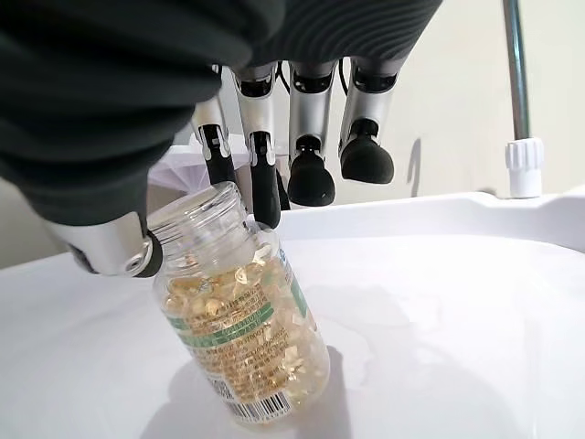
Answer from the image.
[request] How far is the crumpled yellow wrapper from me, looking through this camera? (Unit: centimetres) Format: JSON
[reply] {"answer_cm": null}
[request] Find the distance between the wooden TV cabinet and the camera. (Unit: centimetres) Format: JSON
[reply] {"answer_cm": null}
